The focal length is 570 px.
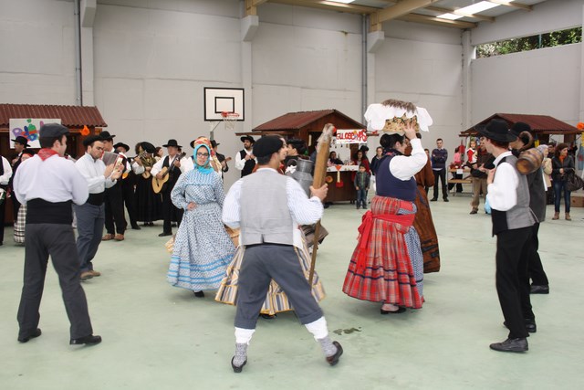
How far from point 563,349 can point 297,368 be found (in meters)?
1.77

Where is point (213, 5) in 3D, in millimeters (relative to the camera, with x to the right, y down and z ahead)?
(-2076, -4969, 14992)

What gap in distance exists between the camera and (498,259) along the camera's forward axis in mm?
3639

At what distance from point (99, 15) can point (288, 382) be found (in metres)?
12.5

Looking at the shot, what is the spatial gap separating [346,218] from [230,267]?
6687mm

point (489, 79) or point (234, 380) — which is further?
point (489, 79)

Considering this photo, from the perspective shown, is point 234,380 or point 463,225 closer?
point 234,380

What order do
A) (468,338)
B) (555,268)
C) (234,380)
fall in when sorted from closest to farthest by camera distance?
(234,380) → (468,338) → (555,268)

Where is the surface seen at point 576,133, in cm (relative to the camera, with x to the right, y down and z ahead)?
(737, -158, 1477)

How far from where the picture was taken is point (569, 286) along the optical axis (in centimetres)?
543

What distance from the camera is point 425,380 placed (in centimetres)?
322

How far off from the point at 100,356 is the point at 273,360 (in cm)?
111

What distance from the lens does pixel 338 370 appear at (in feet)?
11.1

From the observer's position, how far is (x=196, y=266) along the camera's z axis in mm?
5051

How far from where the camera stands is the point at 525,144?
4.02 meters

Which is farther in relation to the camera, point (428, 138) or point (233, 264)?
point (428, 138)

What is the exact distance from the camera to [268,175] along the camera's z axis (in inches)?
128

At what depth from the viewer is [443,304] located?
4.84m

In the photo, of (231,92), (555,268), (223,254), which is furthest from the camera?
(231,92)

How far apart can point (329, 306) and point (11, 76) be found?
10910 millimetres

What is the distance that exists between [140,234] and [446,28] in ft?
46.6

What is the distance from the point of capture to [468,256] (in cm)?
701

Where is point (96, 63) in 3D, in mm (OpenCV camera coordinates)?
(-4669, -3134, 13594)
